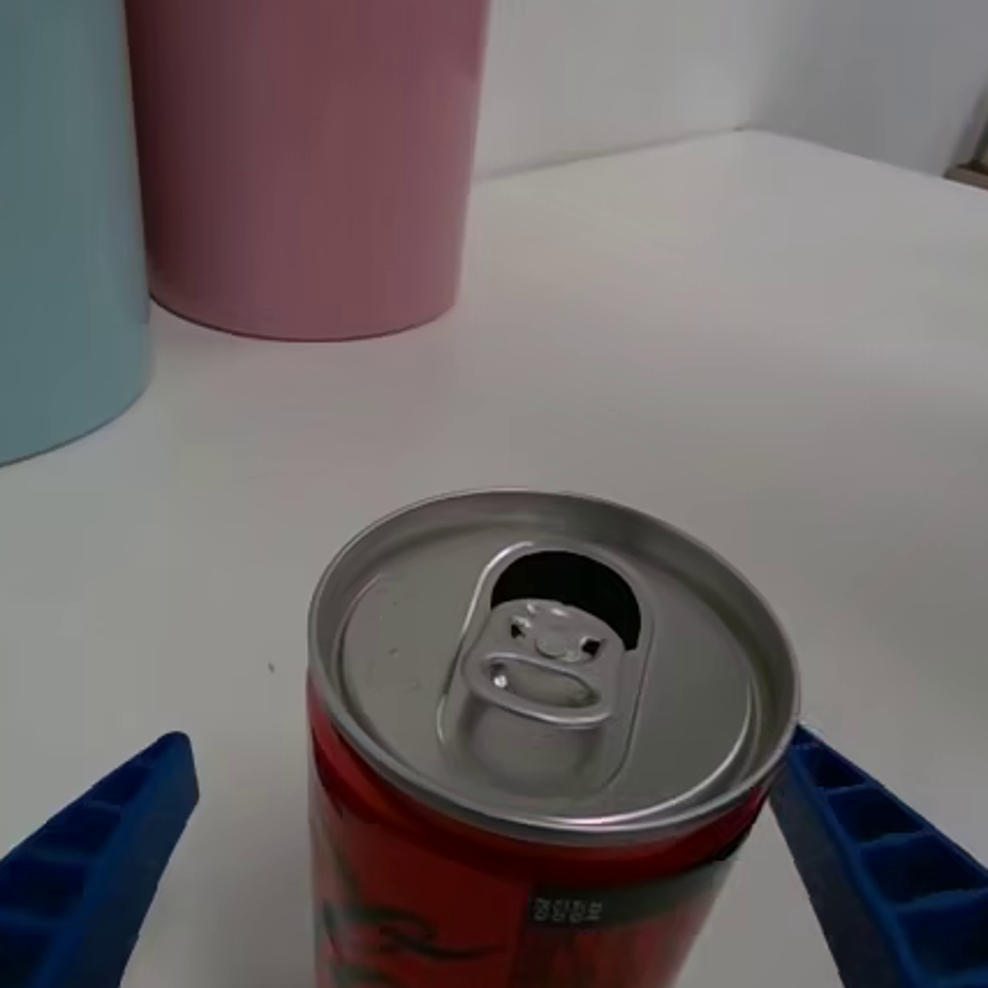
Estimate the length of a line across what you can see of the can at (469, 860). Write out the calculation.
Actual span: about 4.5 cm
Edges: (313, 860), (730, 860)
Span in pixels = 730 - 313 = 417 px
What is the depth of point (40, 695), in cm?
21.5
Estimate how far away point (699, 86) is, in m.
0.749
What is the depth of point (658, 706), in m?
0.094
